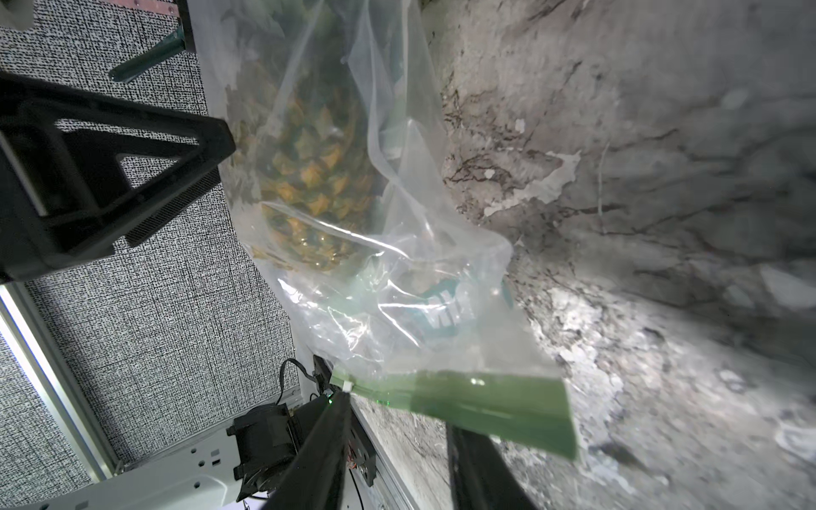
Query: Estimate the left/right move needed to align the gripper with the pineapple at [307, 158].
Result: 1.8 inches to the left
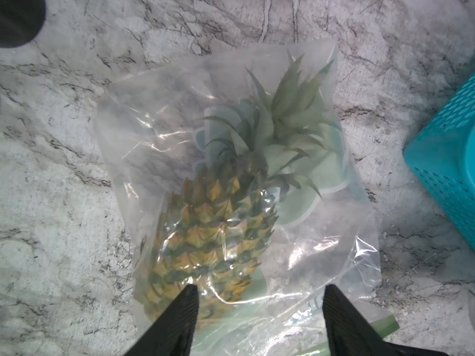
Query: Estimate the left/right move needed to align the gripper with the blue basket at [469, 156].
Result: 6.2 inches to the right
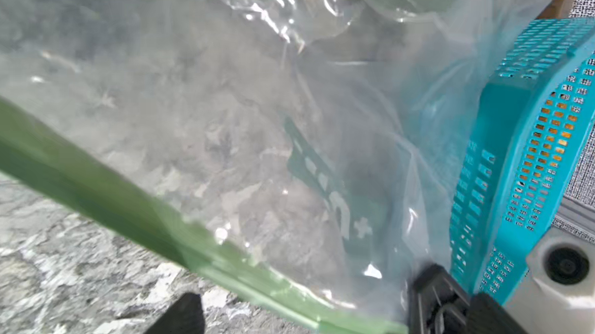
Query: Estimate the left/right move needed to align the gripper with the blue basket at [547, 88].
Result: 4.7 inches to the right
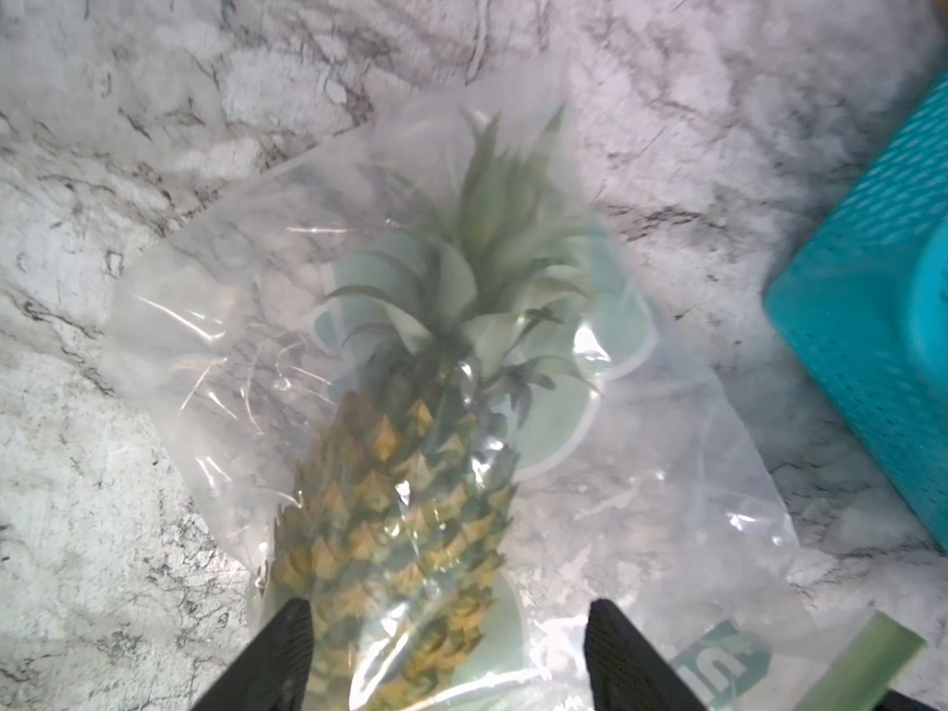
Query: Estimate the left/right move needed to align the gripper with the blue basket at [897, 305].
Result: 7.0 inches to the right
